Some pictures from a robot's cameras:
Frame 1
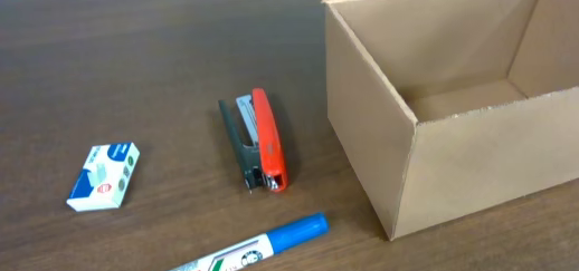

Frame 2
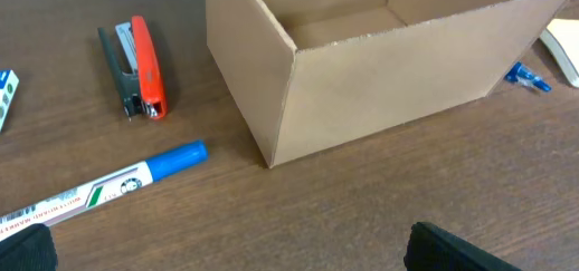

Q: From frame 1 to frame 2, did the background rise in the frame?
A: Yes
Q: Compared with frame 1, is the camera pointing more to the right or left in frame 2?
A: Right
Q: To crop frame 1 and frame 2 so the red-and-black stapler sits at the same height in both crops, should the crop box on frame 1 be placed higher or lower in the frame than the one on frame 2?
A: Lower
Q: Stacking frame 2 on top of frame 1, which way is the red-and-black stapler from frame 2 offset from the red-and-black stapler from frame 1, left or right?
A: Left
